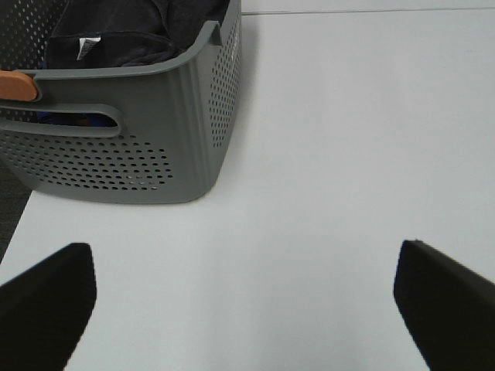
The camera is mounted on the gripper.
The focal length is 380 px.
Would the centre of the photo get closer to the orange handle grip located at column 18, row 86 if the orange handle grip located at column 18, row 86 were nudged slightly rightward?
Yes
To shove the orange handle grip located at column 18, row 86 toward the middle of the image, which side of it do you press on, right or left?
Left
